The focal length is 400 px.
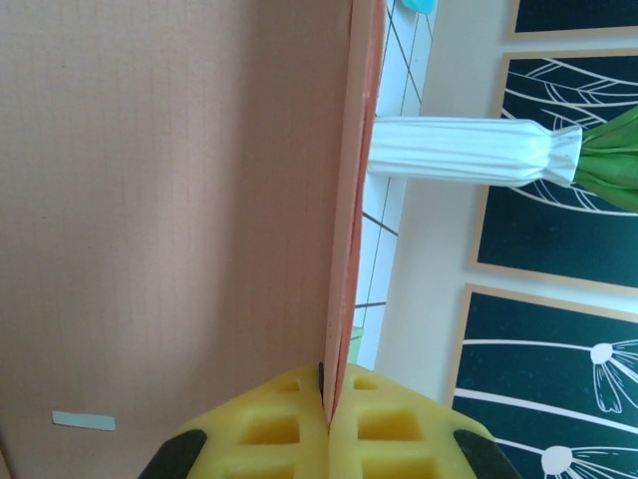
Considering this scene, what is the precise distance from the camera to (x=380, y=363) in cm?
59.9

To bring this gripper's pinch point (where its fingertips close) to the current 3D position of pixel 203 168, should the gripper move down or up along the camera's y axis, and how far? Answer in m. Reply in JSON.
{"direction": "up", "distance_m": 0.054}

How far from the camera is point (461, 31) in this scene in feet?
2.00

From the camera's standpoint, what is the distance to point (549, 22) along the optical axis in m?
0.57

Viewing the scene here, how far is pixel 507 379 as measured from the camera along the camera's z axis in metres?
0.54

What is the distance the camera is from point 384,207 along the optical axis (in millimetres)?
483

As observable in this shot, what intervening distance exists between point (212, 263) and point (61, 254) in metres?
0.04

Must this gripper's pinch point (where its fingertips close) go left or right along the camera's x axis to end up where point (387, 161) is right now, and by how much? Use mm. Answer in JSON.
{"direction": "right", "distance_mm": 65}

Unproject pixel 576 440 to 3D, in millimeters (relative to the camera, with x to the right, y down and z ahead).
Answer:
(330, 252, 499)

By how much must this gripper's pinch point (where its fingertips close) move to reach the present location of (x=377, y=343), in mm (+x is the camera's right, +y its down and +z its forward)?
(80, 106, 461)

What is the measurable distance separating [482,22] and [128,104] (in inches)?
25.91

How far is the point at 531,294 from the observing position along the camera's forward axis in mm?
536

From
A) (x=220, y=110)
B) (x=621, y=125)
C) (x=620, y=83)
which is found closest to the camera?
(x=220, y=110)

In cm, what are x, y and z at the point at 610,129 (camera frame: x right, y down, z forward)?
(23.0, -9.0, 30.8)

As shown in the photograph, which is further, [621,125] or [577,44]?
[577,44]

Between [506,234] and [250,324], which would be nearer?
[250,324]

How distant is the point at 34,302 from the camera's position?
0.11 meters

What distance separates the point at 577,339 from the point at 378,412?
558 millimetres

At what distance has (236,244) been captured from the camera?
0.343ft

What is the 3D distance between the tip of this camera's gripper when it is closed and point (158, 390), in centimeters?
5.7

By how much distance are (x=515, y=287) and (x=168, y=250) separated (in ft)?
1.78

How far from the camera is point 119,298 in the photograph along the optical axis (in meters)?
0.11

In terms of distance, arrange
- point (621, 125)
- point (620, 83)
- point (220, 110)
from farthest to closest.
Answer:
point (620, 83) → point (621, 125) → point (220, 110)

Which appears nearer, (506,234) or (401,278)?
(506,234)

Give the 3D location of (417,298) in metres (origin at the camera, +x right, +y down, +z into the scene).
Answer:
(0.148, 0.083, 0.591)

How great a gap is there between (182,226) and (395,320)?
531mm
